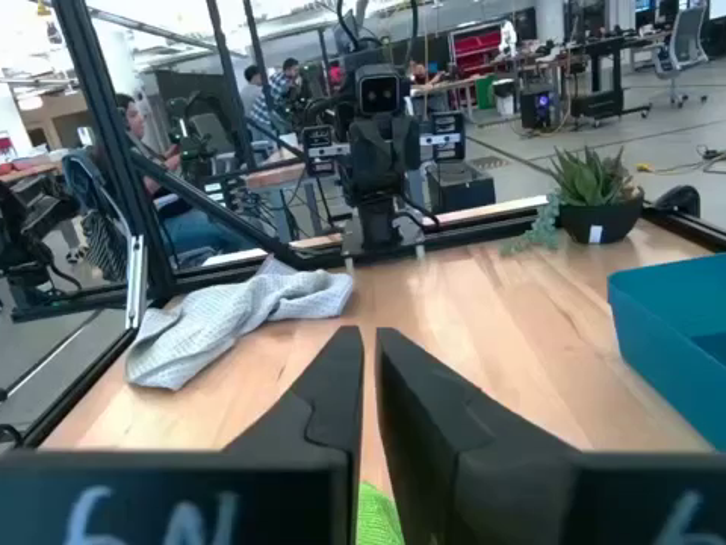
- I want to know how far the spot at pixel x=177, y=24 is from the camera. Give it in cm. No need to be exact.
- 361 cm
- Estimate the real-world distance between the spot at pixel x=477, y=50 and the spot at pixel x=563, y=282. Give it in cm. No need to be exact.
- 467 cm
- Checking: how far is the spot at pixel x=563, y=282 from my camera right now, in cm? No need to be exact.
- 58 cm
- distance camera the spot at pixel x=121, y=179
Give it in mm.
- 728 mm
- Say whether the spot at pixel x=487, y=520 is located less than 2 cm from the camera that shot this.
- No
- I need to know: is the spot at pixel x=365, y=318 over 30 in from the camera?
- No
